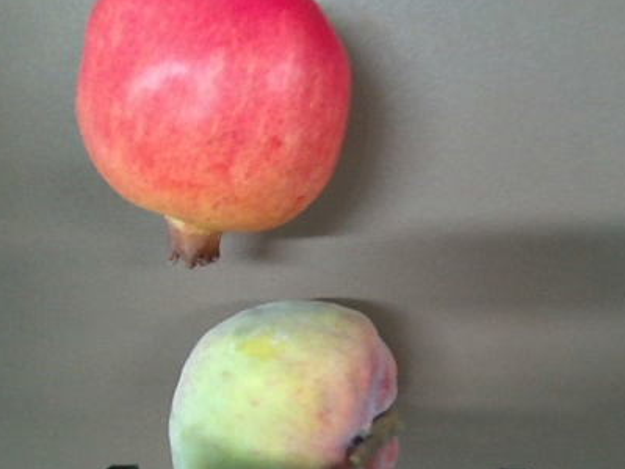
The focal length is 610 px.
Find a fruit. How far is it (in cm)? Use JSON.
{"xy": [212, 102], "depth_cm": 14.3}
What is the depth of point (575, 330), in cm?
21.4
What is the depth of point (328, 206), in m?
0.218
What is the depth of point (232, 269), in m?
0.227
